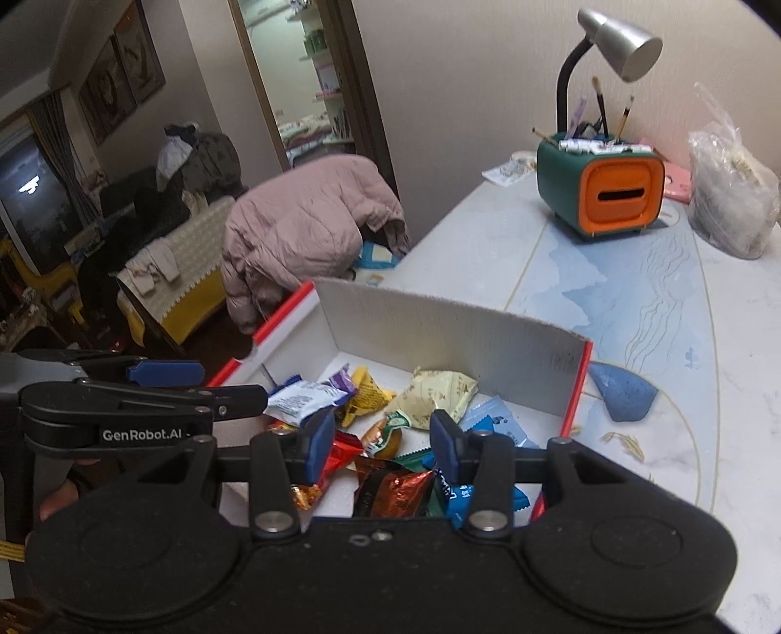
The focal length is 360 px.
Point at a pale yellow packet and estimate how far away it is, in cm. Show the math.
Position in the image: (445, 390)
Edge pixels: (415, 427), (447, 370)
Size in the image = √((447 - 415)² + (427 - 370)²) = 65 px
Physical size ≈ 6.0 cm
Distance from the camera = focal length · physical size / size in the image = 360 · 6.0 / 65 = 33.2 cm
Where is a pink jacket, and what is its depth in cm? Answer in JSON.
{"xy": [294, 227], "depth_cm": 92.5}
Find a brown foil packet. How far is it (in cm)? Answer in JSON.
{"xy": [391, 489], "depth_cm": 23.7}
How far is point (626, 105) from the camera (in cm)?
63.8
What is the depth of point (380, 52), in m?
0.91
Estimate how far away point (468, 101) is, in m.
0.89
